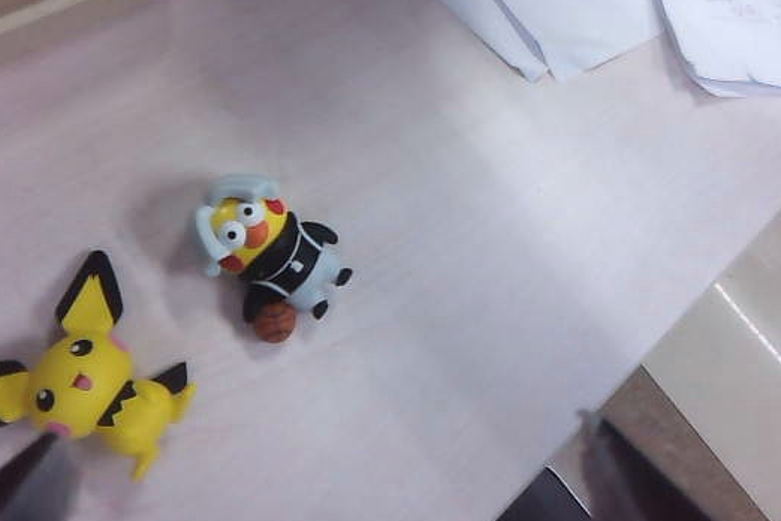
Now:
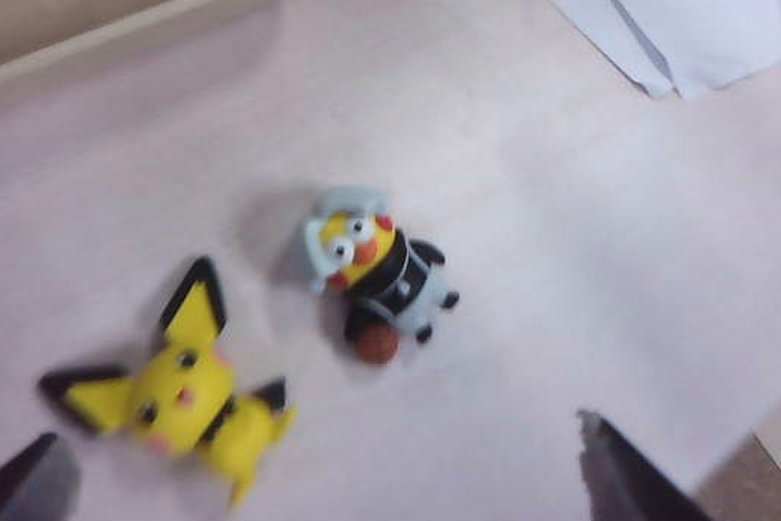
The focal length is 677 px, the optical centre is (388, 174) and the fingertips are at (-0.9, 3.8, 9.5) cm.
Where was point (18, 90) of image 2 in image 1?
out of view
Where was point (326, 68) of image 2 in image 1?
[216, 62]
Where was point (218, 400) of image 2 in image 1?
[116, 385]
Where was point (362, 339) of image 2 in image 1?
[261, 319]
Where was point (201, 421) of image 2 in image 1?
[99, 405]
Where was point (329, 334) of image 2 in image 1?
[229, 317]
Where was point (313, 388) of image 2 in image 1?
[215, 368]
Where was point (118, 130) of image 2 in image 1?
[4, 132]
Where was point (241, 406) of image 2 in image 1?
[141, 389]
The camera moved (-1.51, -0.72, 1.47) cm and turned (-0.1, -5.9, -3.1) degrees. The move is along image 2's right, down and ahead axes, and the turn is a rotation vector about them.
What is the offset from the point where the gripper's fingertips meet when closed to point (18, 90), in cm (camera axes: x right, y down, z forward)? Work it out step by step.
In image 1: out of view, so can't triangulate
Depth ≈ 23.3 cm
Right of the camera ≈ -12.6 cm
Down from the camera ≈ -2.8 cm
Offset = (right, down, depth) − fingertips = (-12.6, -2.8, 23.3) − (-0.9, 3.8, 9.5) = (-11.7, -6.6, 13.8) cm
Between the fingers? no
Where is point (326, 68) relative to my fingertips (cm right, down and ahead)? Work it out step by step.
In image 1: (216, 62)
Lens distortion: small
Corrected for the turn = (216, 62) rotated by (0.1, 5.9, 3.1) degrees = (295, 56)
Parallax in x = 295 − 326 = -31 px
Pixels from centre = 295 − 388 = -93 px
Depth = (focal length × move right − pixels from centre × move ahead) / parallax = (677 × (-1.51) − (-93) × 1.47) / (-31) = (-1022.27 − (-136.71)) / (-31) = -885.56 / (-31) = 28.6 cm
Right of the camera = (x − centre x) × depth / focal length = (326 − 388) × 28.6 / 677 = -2.6 cm
Down from the camera = (y − centre y) × depth / focal length = (68 − 174) × 28.6 / 677 = -4.5 cm
Offset = (right, down, depth) − fingertips = (-2.6, -4.5, 28.6) − (-0.9, 3.8, 9.5) = (-1.7, -8.3, 19.1) cm
Between the fingers? no
